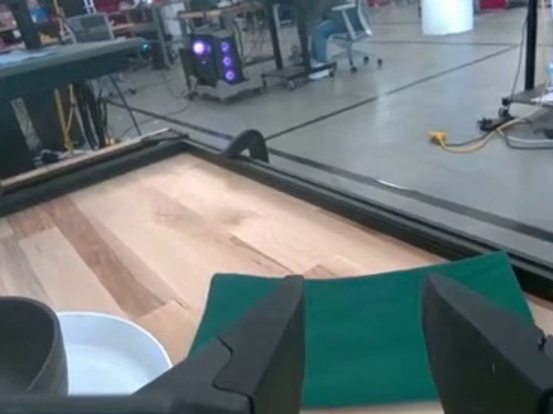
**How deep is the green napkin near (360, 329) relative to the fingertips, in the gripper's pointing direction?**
7.3in from the fingertips.

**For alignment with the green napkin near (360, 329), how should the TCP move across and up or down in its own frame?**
It's 0.7in to the right and 5.4in down.

